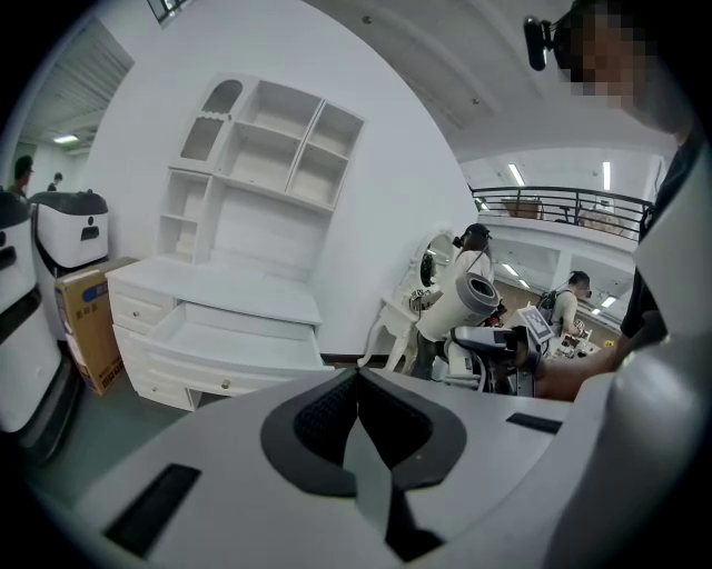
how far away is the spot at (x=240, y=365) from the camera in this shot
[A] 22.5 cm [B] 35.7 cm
[B]
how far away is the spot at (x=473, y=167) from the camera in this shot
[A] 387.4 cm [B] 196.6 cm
[A]
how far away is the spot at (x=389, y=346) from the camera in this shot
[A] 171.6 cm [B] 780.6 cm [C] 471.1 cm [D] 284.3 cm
[A]
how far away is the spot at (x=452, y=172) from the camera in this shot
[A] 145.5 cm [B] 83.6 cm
[A]
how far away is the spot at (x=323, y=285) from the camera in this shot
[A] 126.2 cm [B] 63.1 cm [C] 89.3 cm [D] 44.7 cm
[A]
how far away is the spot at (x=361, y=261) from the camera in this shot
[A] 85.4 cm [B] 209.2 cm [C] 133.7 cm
[C]
